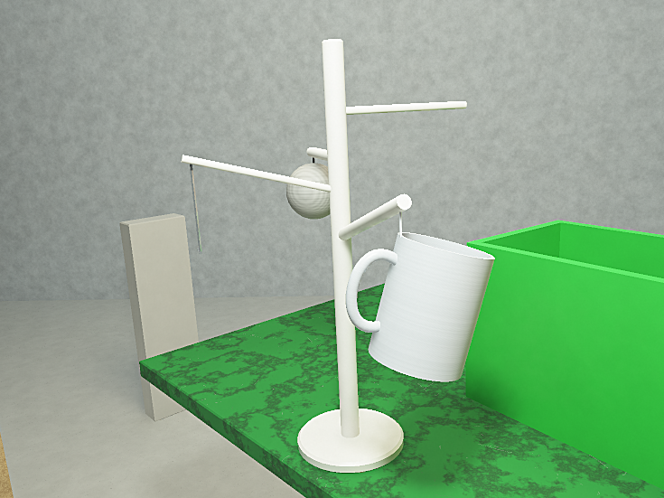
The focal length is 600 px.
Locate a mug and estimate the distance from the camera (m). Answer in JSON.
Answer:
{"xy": [424, 305], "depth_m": 0.494}

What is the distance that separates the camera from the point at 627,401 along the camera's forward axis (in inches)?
24.69

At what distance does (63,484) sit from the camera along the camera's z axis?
1.928m

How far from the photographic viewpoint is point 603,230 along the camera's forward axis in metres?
0.816

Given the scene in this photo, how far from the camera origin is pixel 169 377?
93.8 cm

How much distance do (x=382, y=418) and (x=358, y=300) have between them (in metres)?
0.515

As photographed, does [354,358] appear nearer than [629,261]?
Yes

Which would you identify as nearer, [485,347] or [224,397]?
[485,347]

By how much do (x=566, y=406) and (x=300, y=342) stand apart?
0.485 meters

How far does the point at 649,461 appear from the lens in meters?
0.618

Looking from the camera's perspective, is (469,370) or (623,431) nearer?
(623,431)

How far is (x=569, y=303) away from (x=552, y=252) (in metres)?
0.219

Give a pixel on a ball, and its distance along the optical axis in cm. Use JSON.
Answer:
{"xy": [308, 197], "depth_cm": 71.0}

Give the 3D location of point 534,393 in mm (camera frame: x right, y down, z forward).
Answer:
(248, 177, 727)

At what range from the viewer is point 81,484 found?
6.307ft

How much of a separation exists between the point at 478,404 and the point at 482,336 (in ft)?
0.321

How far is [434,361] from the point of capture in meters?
0.500

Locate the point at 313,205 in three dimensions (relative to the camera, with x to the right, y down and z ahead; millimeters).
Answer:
(-23, -52, 714)

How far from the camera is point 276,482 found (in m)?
1.879
